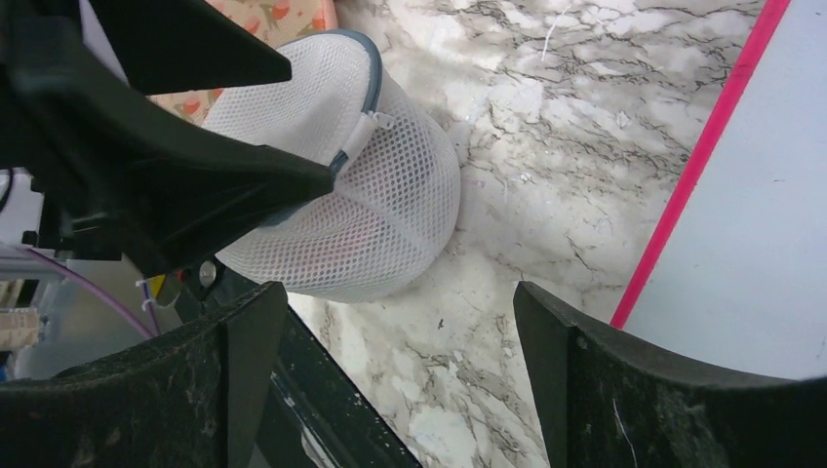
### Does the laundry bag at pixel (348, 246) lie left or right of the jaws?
left

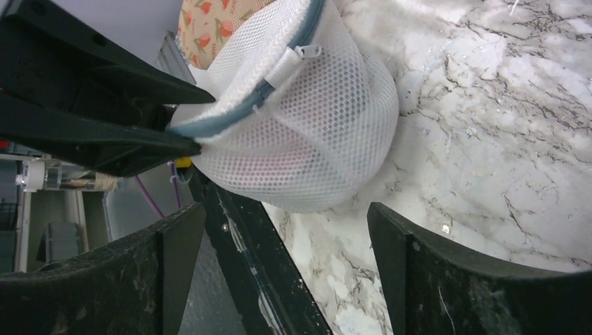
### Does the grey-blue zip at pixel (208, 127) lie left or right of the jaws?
left

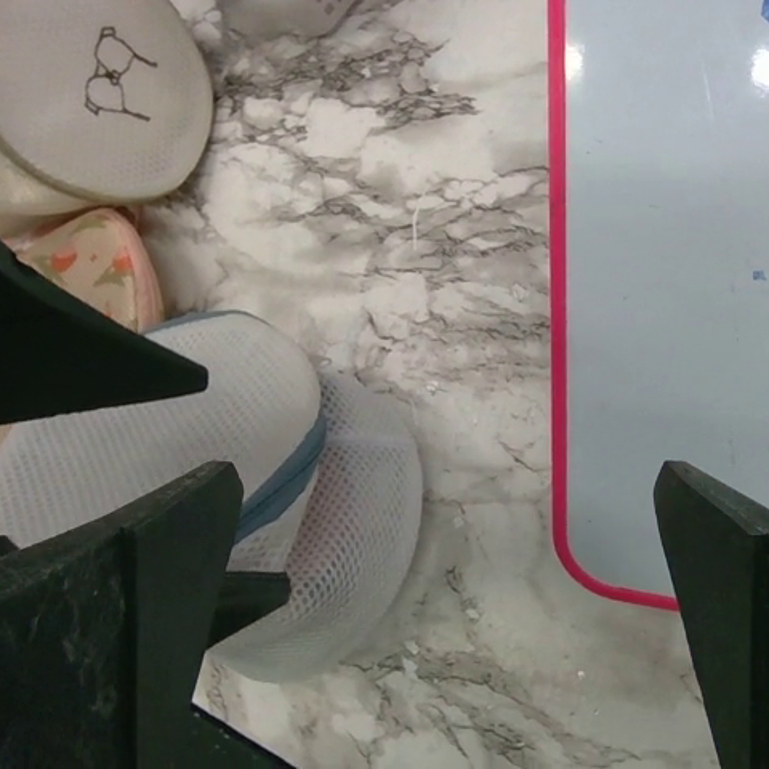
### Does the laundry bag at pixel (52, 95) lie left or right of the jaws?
left

